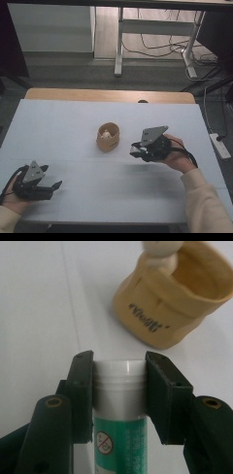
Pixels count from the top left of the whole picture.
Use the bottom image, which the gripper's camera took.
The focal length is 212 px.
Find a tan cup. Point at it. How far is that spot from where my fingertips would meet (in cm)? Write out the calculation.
Where the fingertips would meet: at (117, 369), depth ~ 11.2 cm
Tan cup: at (175, 298), depth ~ 15.5 cm
Ahead = object depth - fingertip depth = 15.5 - 11.2 = 4.3 cm
Right of the fingertips ~ 4.6 cm
Down from the fingertips ~ -5.0 cm
Straight-line distance = sqrt(ahead**2 + right**2 + down**2) = sqrt(4.3**2 + 4.6**2 + (-5.0)**2) = 8.0 cm
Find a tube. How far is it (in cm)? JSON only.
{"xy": [119, 435], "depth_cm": 8.5}
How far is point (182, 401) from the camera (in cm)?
7.2
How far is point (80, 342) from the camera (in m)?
0.197
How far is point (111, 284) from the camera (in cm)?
23.8
